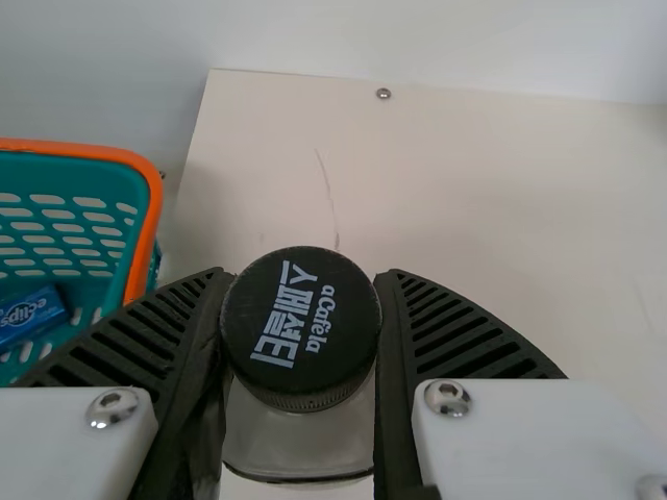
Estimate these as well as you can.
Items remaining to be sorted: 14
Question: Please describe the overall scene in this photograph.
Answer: Two black ribbed gripper fingers are positioned on either side of a container with a black lid bearing light-coloured lettering. A teal perforated basket with an orange rim stands to the left and contains a blue packet. The background consists of a pale, plain surface with a few faint marks and a small screw.

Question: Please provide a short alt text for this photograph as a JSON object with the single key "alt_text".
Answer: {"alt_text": "A robotic gripper with black ribbed fingers around a black-capped container, beside a teal and orange basket."}

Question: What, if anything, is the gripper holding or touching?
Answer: A container with a black lid

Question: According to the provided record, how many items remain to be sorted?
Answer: There are 14 items remaining to be sorted.

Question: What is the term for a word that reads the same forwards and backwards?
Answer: A palindrome

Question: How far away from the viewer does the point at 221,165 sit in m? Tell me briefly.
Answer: About 0.339 metres.

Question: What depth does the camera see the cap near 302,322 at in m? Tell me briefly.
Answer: It's 0.096 metres away.

